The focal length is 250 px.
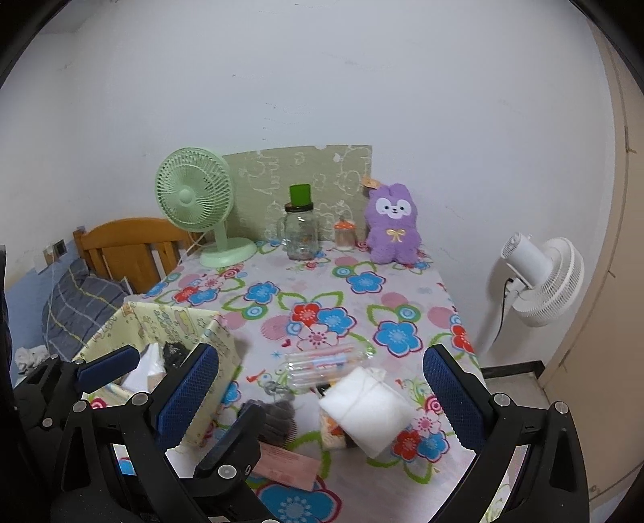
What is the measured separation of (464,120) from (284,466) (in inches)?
32.58

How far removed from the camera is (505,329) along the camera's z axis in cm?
82.5

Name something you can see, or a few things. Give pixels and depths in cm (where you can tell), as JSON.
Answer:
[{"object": "white sponge block", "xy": [368, 406], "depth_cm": 22.3}, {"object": "yellow patterned fabric box", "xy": [181, 322], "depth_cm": 30.9}, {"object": "purple plush rabbit", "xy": [395, 223], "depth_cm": 57.2}, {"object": "grey glove", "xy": [278, 419], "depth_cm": 23.5}, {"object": "clear plastic bottle", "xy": [322, 364]}]

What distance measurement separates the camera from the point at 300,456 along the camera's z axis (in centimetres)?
21.3

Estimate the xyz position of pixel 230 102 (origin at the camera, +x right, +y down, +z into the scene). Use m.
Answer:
(-0.264, -0.512, 0.566)

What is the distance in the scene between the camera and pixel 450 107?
1.622ft

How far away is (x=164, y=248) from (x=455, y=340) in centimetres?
96.4

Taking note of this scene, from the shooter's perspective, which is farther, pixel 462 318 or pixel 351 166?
pixel 462 318

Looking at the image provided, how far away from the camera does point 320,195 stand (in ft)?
2.256

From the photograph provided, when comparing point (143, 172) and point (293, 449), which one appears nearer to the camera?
point (293, 449)

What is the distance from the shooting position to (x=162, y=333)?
1.069 ft

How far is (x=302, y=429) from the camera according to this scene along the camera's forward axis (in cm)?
24.9

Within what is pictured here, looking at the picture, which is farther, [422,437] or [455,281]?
[455,281]

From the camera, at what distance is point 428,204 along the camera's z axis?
0.647m

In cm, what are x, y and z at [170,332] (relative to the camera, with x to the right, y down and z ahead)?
(-22.7, 8.6, 32.2)

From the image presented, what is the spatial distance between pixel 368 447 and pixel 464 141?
0.736 m

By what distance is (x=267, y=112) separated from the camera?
57.8cm

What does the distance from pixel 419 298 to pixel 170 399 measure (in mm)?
469
